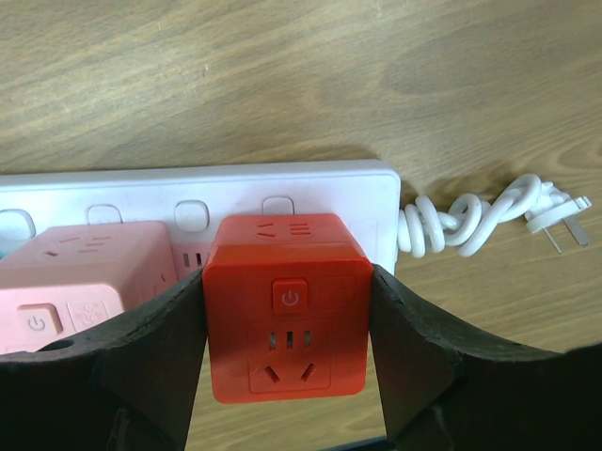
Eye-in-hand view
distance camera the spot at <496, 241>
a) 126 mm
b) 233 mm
b
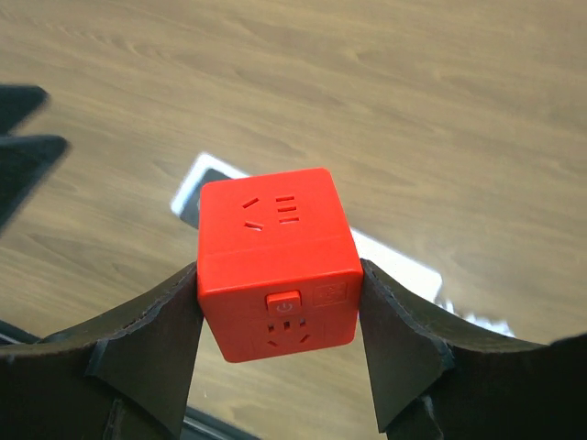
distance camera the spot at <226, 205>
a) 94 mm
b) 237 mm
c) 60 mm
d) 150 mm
d
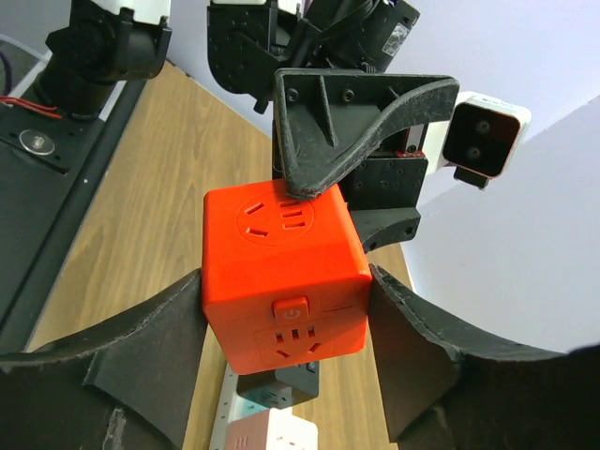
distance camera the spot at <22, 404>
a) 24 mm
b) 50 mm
b
